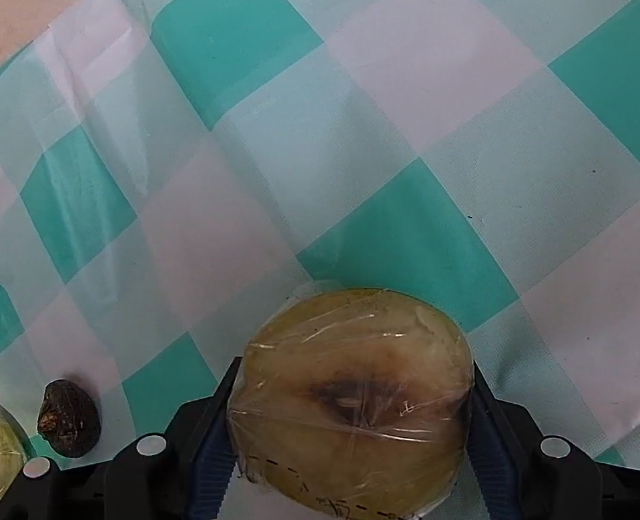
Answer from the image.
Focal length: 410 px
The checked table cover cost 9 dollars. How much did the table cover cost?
9 dollars
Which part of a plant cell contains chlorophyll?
The chloroplasts
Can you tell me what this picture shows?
A black gripper holds a roundish, yellow-brown item in clear plastic over a green, white and pinkish checked cloth, with a small dark wrinkled object and part of a yellowish-green item at the left.
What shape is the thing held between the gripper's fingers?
It is roundish, like a slightly flattened ball.
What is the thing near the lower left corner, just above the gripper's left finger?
A small, dark, wrinkled lump
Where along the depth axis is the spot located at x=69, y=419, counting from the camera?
Looks like 0.163 m.
